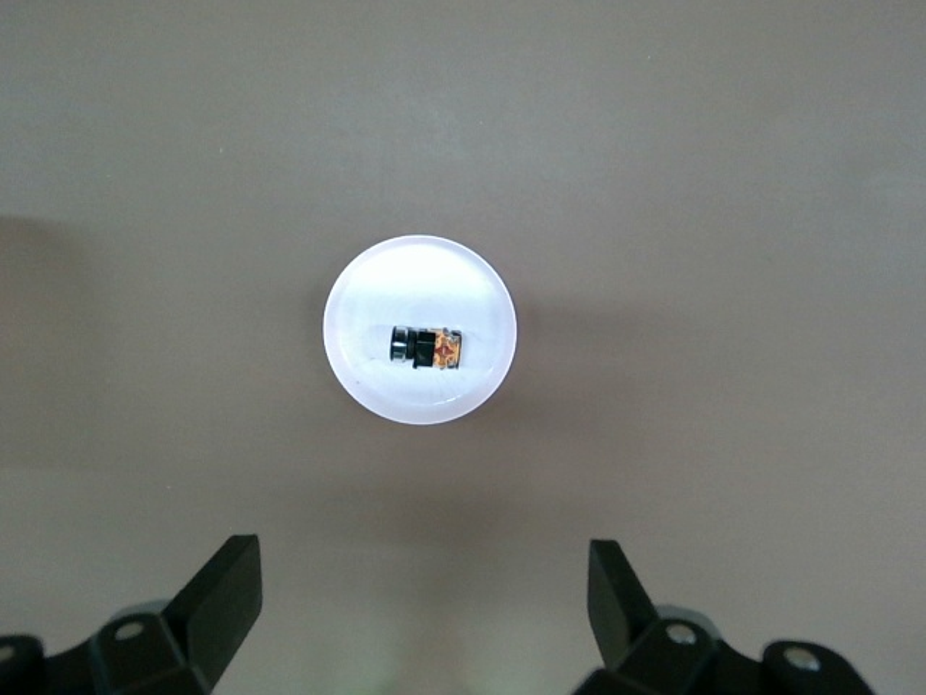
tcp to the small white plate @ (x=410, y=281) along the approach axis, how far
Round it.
I'd say 39cm.

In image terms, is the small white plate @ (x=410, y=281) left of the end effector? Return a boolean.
True

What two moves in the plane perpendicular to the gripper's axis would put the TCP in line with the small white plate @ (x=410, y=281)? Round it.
Shift 4cm to the left and 8cm up.

